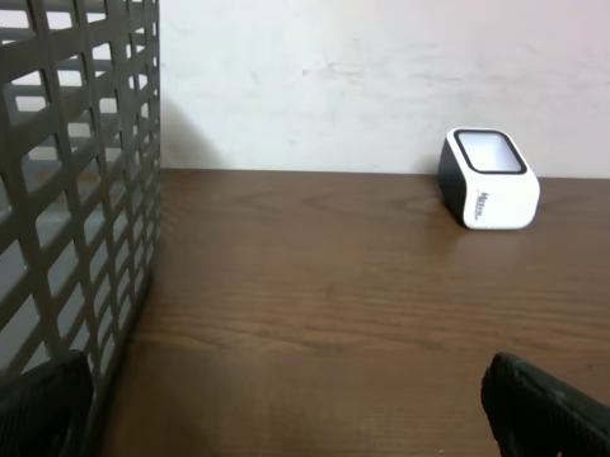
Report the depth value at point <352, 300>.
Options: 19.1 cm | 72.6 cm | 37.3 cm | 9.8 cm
37.3 cm
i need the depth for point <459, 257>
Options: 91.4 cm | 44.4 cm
44.4 cm
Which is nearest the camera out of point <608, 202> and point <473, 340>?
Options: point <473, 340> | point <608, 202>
point <473, 340>
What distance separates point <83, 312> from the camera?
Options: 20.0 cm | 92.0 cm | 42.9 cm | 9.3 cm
20.0 cm
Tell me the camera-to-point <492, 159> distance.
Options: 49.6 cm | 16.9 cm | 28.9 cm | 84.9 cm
49.6 cm
